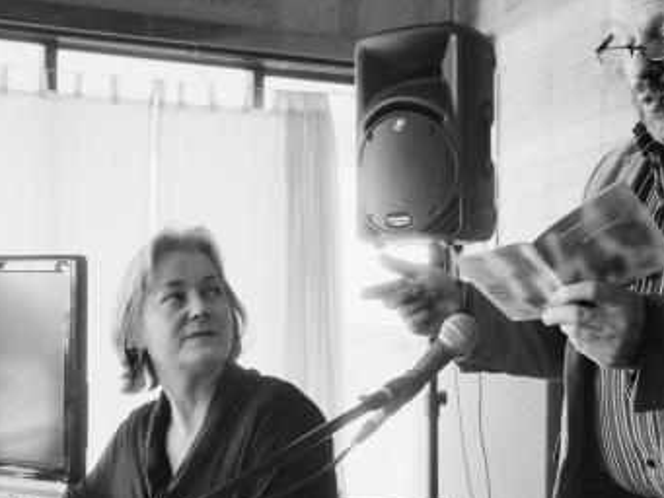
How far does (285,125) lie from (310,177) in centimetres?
25

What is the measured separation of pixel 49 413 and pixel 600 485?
3.53ft

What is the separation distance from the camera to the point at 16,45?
394cm

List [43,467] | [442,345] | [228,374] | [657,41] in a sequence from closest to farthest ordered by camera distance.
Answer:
[442,345] < [657,41] < [228,374] < [43,467]

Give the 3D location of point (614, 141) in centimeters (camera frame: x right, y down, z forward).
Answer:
(94, -36, 327)

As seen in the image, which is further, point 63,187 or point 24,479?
point 63,187

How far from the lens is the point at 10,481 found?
195cm

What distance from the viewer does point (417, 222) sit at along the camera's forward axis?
8.80 feet

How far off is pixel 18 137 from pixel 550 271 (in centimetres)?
312

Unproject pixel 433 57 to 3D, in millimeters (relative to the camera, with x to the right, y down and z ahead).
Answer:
(279, -526, 2724)

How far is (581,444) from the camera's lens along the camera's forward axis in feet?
4.60

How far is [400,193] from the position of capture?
272 centimetres

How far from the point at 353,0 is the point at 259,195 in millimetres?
939

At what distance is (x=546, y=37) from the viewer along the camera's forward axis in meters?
3.76

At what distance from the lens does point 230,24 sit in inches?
160

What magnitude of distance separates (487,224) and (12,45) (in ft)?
7.28

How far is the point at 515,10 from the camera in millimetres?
4001

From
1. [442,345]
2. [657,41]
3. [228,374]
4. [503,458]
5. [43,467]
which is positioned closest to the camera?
[442,345]

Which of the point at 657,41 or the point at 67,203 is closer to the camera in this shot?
the point at 657,41

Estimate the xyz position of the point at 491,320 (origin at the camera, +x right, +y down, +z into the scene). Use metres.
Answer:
(0.23, 0.10, 1.43)

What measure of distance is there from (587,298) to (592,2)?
2.62 meters

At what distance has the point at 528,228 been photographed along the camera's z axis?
12.7 ft

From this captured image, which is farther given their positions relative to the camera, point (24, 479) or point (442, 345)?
point (24, 479)
